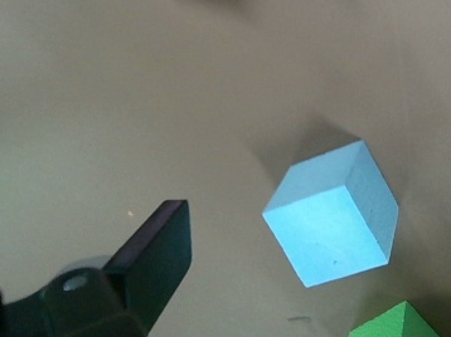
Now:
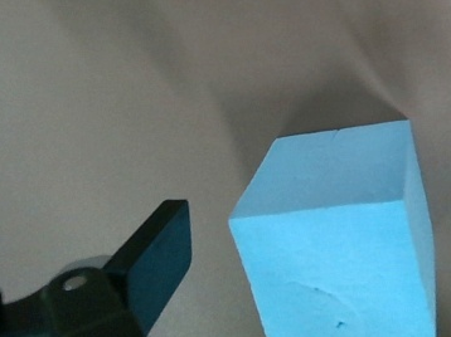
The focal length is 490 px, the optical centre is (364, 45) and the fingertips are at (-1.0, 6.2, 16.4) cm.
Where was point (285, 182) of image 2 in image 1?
[291, 189]
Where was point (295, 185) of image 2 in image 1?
[296, 189]
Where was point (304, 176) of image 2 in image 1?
[301, 183]
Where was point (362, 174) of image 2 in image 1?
[330, 176]
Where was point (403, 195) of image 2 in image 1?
[347, 183]
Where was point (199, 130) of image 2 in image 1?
[245, 170]
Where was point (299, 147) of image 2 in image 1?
[301, 168]
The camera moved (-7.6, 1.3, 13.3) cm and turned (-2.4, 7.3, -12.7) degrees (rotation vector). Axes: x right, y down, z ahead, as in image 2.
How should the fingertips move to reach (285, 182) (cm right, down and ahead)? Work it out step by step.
Same point in image 1: (291, 189)
Lens distortion: small
Without the rotation = (291, 189) rotated by (2.4, -7.3, 12.7) degrees = (199, 144)
Parallax in x = 199 - 285 = -86 px
Pixels from centre = 199 - 364 = -165 px
Depth = (focal length · move right - pixels from centre · move ahead) / parallax = (490 · (-7.6) - (-165) · 13.3) / (-86) = (-3724 - (-2194.5)) / (-86) = -1529.5 / (-86) = 17.8 cm
Right of the camera = (x - centre x) · depth / focal length = (285 - 364) · 17.8 / 490 = -2.9 cm
Down from the camera = (y - centre y) · depth / focal length = (182 - 45) · 17.8 / 490 = 5.0 cm
From the fingertips = (right, down, depth) - fingertips = (-2.9, 5.0, 17.8) - (-1.0, 6.2, 16.4) = (-1.9, -1.2, 1.4) cm
Would closing now pinch that exact spot? maybe
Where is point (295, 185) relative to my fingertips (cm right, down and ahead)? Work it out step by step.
Same point in image 1: (296, 189)
Lens distortion: small
Without the rotation = (296, 189) rotated by (2.4, -7.3, 12.7) degrees = (204, 145)
Parallax in x = 204 - 295 = -91 px
Pixels from centre = 204 - 364 = -160 px
Depth = (focal length · move right - pixels from centre · move ahead) / parallax = (490 · (-7.6) - (-160) · 13.3) / (-91) = (-3724 - (-2128)) / (-91) = -1596 / (-91) = 17.5 cm
Right of the camera = (x - centre x) · depth / focal length = (295 - 364) · 17.5 / 490 = -2.5 cm
Down from the camera = (y - centre y) · depth / focal length = (185 - 45) · 17.5 / 490 = 5.0 cm
From the fingertips = (right, down, depth) - fingertips = (-2.5, 5.0, 17.5) - (-1.0, 6.2, 16.4) = (-1.5, -1.2, 1.1) cm
Would closing now pinch that exact spot? maybe
